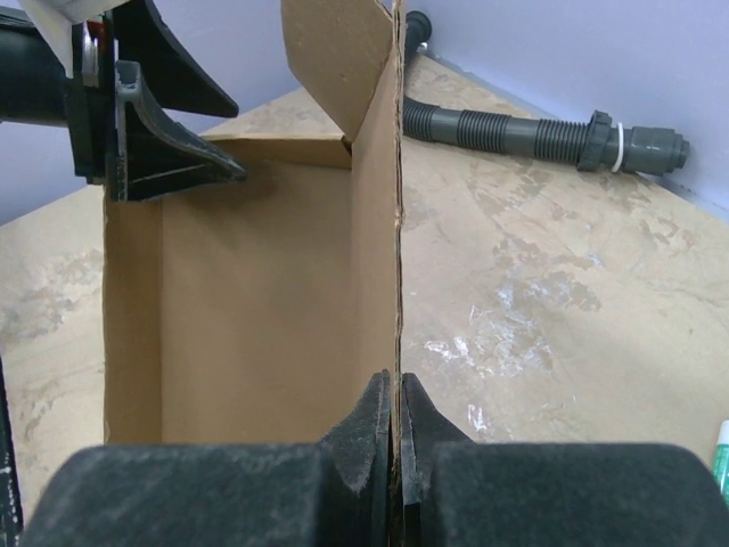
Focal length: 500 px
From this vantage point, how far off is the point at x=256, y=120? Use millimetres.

784 millimetres

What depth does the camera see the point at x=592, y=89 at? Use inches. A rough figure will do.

24 inches

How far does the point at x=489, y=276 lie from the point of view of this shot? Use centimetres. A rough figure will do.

50 centimetres

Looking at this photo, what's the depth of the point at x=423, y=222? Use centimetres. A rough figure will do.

57 centimetres

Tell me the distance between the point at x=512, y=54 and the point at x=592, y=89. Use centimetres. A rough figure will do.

15 centimetres

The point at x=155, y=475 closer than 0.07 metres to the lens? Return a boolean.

true

